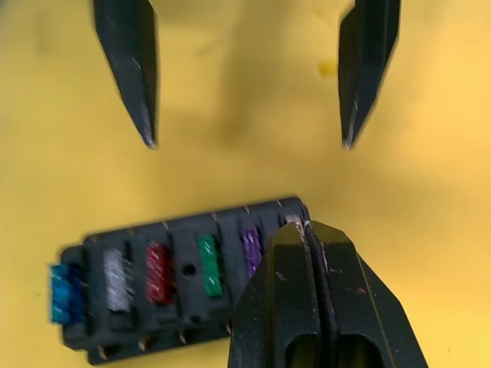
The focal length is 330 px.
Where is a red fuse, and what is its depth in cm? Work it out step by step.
Pixel: (158, 264)
Opposite edges: (159, 244), (159, 303)
Apparent size = 303 − 244 = 59 px
Real size ≈ 2.0 cm
Depth = focal length × real size ÷ apparent size = 330 × 2.0 ÷ 59 = 11.2 cm
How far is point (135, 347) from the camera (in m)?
0.118
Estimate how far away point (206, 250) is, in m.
0.114
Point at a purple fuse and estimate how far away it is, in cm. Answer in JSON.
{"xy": [250, 234], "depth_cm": 11.9}
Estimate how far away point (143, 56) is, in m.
0.107
